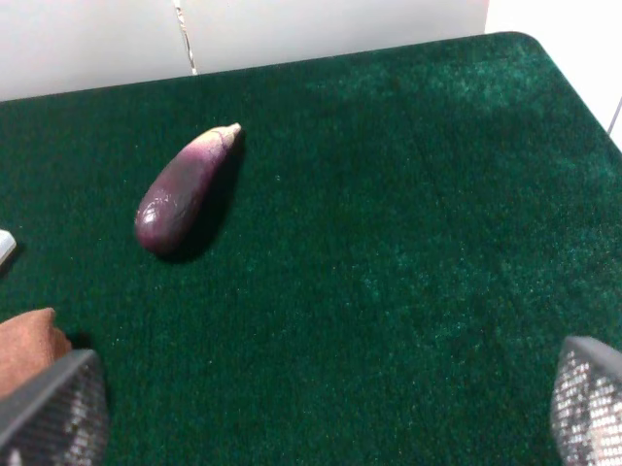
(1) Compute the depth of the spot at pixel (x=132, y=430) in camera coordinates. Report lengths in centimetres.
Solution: 39.3 centimetres or so.
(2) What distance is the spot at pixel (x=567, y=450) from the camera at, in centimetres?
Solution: It's about 11.5 centimetres away.
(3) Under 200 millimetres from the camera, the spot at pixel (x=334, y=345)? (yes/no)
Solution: no
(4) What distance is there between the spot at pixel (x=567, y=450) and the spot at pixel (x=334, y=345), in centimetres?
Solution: They're about 31.4 centimetres apart.
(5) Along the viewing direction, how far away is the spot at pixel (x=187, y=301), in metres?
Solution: It's 0.460 metres away.
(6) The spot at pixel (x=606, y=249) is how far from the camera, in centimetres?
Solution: Maybe 46.2 centimetres.
